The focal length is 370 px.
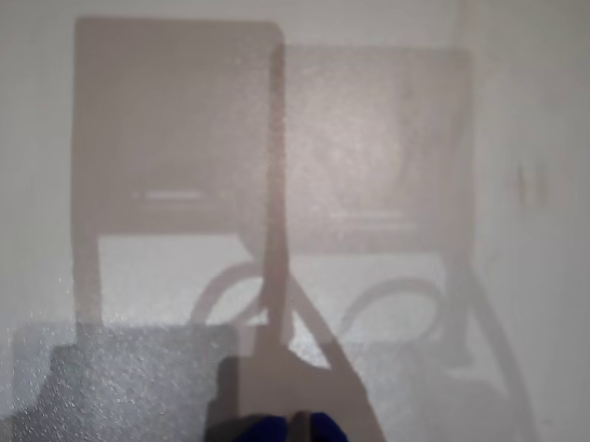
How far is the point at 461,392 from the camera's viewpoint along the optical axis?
12.2 centimetres

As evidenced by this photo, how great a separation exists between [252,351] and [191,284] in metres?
0.028

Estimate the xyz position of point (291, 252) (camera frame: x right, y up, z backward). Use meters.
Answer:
(-0.001, -0.010, -0.118)

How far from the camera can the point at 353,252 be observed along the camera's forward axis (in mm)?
120

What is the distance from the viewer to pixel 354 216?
4.76 inches

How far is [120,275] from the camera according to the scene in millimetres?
112

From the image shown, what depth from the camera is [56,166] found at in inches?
4.40

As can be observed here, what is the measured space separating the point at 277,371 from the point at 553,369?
0.308ft

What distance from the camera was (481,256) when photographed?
12.5 centimetres

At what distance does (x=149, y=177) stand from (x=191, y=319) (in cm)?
4.5

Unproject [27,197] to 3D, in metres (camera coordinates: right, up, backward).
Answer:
(-0.079, 0.007, -0.111)

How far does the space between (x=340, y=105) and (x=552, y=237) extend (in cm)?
8.5

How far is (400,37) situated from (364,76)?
1.8 cm

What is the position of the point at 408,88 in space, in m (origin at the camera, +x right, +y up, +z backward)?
(0.037, 0.044, -0.125)

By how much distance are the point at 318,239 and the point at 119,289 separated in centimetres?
6.3

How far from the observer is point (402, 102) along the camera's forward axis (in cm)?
12.5

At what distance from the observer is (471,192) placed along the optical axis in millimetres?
126

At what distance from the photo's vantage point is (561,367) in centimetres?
12.7
